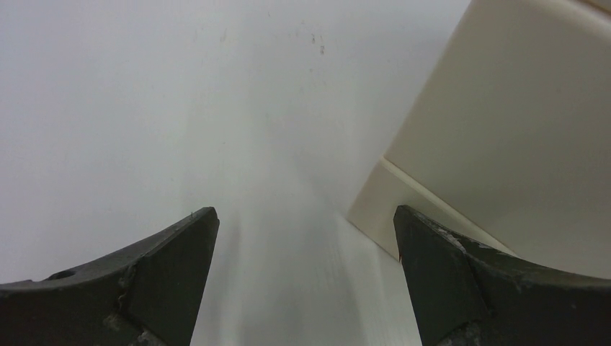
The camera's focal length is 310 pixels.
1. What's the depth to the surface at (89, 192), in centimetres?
Roughly 19.7 cm from the viewpoint.
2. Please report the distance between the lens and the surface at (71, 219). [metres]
0.188 m from the camera.
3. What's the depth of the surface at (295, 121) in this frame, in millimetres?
Its depth is about 237 mm.
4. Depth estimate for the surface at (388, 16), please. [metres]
The camera is 0.307 m from the surface at (388, 16).
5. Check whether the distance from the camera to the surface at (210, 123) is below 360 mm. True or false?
true
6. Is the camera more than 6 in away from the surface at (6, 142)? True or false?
true
